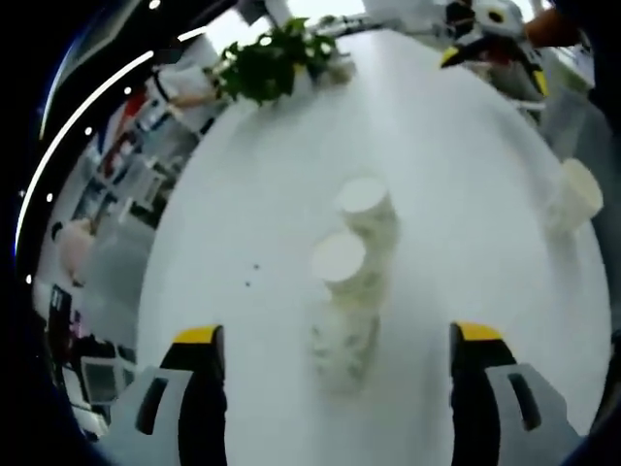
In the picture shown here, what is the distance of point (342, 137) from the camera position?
379 millimetres

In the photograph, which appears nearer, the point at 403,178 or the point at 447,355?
the point at 447,355

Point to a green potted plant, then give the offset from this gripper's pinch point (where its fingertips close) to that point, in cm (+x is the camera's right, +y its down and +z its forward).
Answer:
[267,68], offset (-15.9, -48.2, 24.7)

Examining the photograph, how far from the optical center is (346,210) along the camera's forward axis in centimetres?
19.5

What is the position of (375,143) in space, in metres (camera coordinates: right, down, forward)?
(0.081, -0.172, 0.338)

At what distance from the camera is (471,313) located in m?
0.179

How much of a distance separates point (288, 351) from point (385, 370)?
0.125 metres

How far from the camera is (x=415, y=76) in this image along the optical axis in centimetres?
41.8

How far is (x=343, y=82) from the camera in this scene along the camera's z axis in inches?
20.20

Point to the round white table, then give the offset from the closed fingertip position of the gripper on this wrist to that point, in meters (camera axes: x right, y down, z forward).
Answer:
(455, 146), offset (0.212, -0.206, 0.151)

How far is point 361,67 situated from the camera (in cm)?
55.2

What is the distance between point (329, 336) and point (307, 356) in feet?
0.289

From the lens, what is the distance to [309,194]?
13.32 inches

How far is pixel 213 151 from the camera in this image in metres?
0.639

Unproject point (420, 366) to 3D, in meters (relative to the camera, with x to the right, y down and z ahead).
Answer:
(0.096, 0.137, 0.176)

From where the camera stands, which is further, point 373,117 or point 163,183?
point 163,183

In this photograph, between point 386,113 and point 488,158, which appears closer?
point 488,158

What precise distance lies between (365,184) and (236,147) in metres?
0.544

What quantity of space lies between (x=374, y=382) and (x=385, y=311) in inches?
3.34
